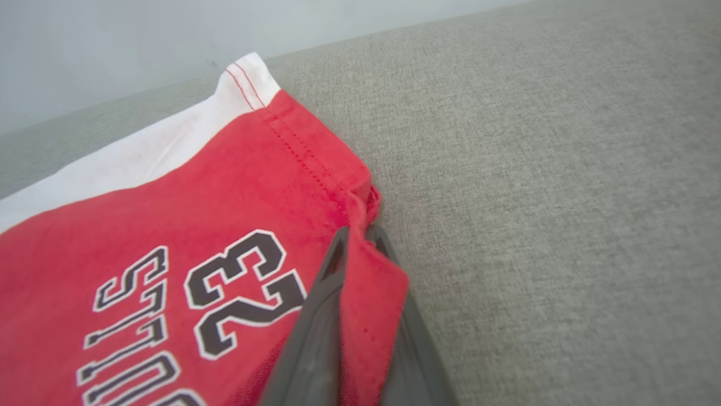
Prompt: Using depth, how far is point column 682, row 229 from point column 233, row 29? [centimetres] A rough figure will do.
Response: 41

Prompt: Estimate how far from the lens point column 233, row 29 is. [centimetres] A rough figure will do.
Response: 34

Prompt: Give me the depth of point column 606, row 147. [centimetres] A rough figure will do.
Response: 8

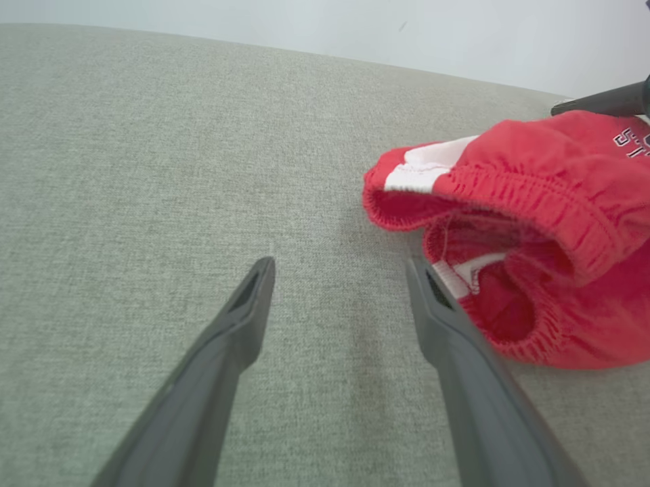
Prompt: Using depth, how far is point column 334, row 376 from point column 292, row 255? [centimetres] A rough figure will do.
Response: 5

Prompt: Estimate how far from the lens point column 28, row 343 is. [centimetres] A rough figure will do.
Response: 11

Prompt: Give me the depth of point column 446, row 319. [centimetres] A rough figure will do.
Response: 8

